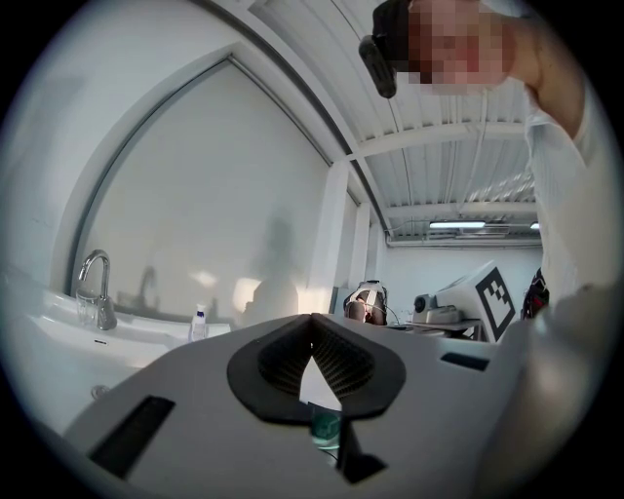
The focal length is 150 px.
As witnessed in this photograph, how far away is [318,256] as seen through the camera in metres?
1.345

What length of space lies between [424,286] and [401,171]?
2659mm

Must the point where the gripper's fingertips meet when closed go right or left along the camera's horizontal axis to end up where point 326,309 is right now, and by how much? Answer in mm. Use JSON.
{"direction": "right", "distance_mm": 131}

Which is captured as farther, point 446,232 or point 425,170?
point 446,232

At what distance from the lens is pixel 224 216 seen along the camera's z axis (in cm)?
71.7

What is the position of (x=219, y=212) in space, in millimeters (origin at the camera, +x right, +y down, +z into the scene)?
(-474, -169, 694)

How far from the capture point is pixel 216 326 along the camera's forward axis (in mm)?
515

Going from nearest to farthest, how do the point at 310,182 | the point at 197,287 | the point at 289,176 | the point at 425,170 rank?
the point at 197,287 < the point at 289,176 < the point at 310,182 < the point at 425,170

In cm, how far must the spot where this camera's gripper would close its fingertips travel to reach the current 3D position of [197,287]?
74.9

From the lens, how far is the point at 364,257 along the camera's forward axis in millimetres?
2050

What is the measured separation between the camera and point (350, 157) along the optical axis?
1588mm

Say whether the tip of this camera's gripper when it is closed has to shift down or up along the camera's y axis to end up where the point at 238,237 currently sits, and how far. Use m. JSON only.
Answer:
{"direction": "up", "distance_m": 0.098}

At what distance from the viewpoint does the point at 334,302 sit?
1954 millimetres

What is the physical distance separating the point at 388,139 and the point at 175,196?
1897 mm

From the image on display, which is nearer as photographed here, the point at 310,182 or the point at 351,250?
the point at 310,182

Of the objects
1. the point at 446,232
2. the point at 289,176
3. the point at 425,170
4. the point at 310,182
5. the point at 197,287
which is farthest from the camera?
the point at 446,232

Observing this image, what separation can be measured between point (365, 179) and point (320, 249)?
57.59 inches

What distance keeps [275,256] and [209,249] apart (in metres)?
0.445

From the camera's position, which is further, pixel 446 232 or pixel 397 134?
pixel 446 232

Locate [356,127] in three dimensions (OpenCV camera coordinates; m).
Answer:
(0.513, -1.321, 1.350)

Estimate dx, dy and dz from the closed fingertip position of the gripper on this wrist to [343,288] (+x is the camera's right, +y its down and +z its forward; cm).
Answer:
(44.8, 55.0, 184.1)

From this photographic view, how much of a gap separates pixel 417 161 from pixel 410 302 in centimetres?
295.5

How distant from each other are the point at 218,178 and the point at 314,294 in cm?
110.4

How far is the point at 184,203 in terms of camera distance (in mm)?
547

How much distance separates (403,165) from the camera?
5.460 feet

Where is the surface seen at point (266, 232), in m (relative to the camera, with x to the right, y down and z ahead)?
(-0.288, -0.084, 0.946)

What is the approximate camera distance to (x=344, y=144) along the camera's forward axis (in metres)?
1.529
